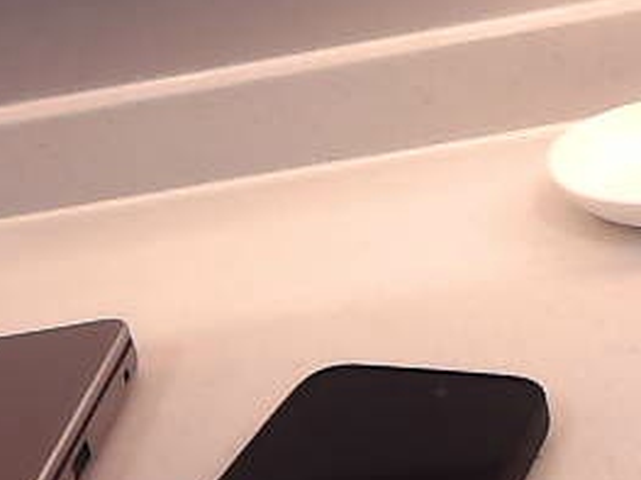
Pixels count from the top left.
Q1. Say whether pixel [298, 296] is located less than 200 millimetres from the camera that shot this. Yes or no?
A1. No.

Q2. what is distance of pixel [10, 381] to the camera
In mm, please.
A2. 368 millimetres, roughly.

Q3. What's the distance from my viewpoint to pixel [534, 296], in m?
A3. Somewhere near 0.375 metres.

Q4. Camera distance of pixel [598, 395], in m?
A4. Around 0.315 metres.

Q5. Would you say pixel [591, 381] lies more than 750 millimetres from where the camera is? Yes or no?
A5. No.

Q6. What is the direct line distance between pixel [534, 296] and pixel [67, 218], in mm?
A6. Roughly 265 millimetres in a straight line.

